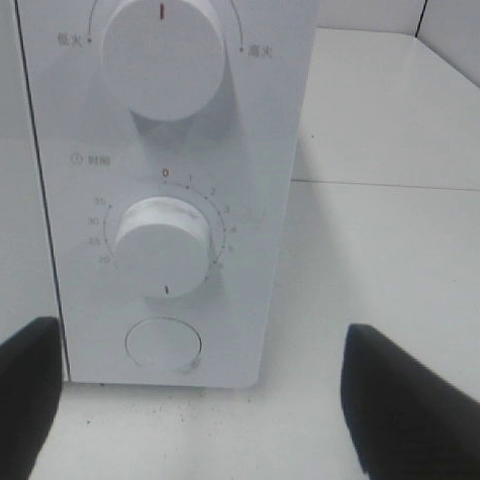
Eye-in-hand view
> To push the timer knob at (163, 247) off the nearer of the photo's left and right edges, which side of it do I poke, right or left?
right
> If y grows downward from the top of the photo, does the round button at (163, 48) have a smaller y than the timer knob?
yes
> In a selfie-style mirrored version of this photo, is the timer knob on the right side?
yes
